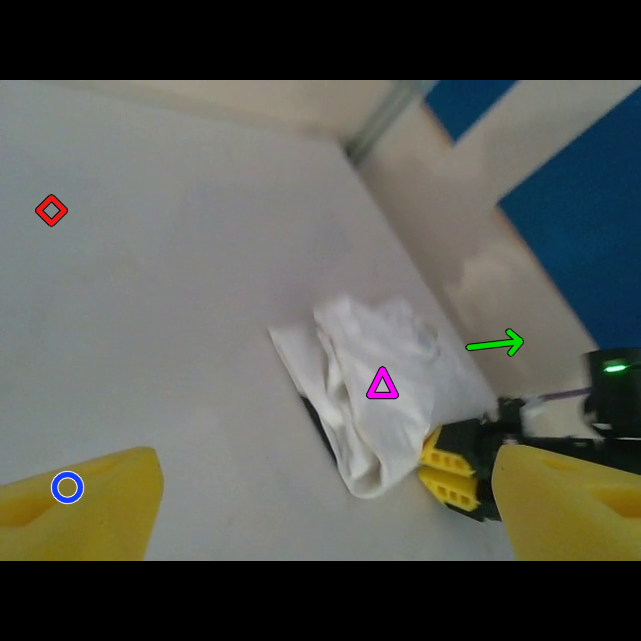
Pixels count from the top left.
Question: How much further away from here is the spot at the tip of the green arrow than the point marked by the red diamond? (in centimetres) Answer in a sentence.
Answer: Measured from the camera, the spot at the tip of the green arrow sits behind the point marked by the red diamond by 26.3 centimeters.

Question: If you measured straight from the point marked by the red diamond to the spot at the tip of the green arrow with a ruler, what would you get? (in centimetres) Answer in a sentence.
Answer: The Euclidean distance from the point marked by the red diamond to the spot at the tip of the green arrow measures 57.5 centimeters.

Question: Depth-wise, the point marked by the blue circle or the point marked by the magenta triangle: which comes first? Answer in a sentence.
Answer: Between the point marked by the blue circle and the point marked by the magenta triangle, the lens is nearest to the point marked by the blue circle.

